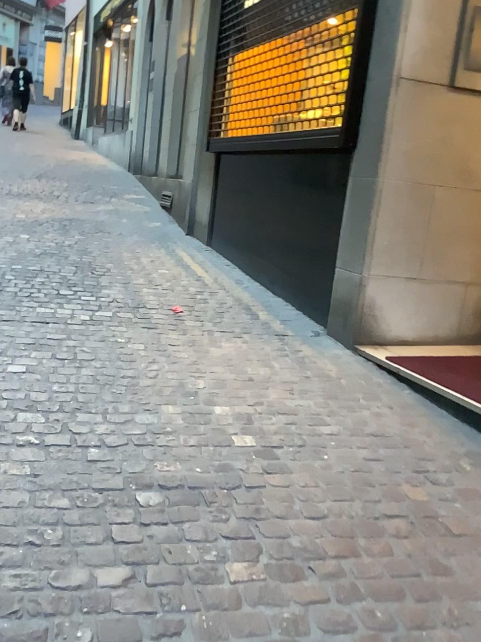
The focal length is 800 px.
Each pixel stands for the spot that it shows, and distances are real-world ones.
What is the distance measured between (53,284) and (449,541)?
320cm

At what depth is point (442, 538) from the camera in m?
2.37

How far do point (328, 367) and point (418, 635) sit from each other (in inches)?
82.2

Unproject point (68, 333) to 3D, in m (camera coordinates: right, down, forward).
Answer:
(-0.86, 0.06, 3.95)

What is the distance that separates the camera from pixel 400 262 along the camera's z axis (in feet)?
14.3

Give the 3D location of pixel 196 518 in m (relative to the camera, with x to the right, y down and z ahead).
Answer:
(-0.13, 0.58, 2.32)

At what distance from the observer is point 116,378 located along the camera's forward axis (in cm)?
341

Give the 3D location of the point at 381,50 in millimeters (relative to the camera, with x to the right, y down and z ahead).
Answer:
(744, -1428, 4281)

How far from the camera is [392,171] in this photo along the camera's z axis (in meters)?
4.27

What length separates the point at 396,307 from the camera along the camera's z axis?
4400mm

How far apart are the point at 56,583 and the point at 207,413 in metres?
1.30

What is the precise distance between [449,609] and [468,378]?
1.80 m

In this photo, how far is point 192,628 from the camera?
1.82 metres

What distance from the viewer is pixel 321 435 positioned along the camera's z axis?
3.06 m

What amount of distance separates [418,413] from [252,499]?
3.91ft

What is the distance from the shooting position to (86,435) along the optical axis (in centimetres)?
279

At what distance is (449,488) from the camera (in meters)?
2.71
